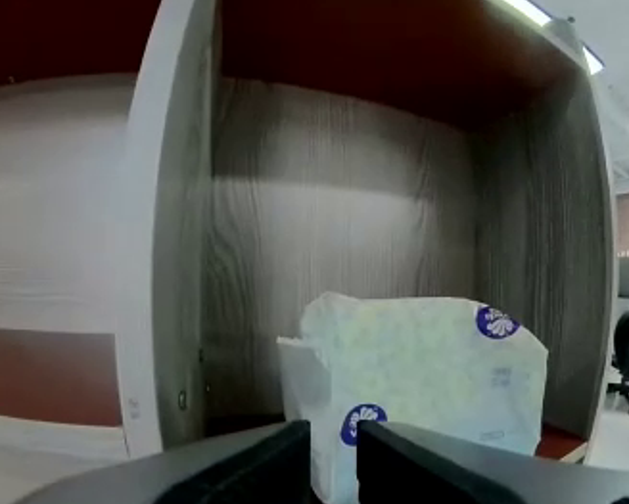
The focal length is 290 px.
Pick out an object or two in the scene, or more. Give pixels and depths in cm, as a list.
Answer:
- upright divider (171,215): 9.5 cm

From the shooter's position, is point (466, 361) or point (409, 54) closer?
point (466, 361)

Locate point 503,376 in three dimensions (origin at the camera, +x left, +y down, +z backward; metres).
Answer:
(-0.102, 0.066, -0.129)

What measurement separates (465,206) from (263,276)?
20.0 cm

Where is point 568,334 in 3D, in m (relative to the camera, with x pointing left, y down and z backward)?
(-0.180, 0.055, -0.158)

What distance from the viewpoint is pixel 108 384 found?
17.1 centimetres

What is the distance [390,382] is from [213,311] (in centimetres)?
13.3

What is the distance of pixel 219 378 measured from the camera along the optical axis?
0.195 meters

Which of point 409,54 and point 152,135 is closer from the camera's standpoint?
point 152,135

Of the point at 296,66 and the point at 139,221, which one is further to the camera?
the point at 296,66

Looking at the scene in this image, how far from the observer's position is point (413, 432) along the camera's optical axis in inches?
3.40

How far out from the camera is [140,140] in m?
0.074

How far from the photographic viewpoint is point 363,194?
0.234 m

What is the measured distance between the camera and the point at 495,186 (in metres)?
0.237

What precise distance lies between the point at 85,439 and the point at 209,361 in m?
0.133

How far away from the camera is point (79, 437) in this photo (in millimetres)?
63

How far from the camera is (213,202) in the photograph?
20.4cm

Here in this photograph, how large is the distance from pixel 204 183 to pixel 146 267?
0.355 ft
